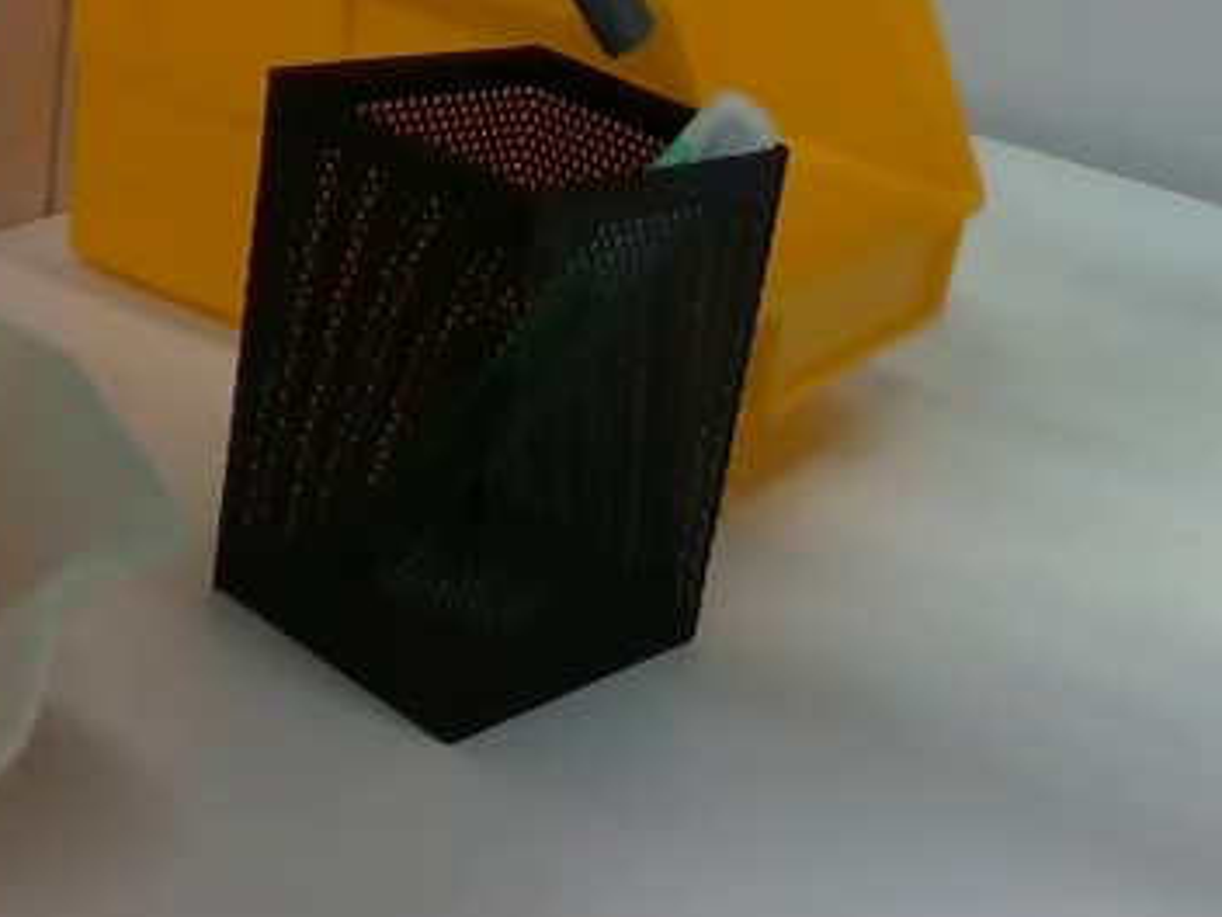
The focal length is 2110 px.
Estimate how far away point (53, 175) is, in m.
0.607
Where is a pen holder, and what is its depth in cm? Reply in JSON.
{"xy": [501, 314], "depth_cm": 36.2}
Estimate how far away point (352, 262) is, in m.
0.383
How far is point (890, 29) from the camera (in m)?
0.575
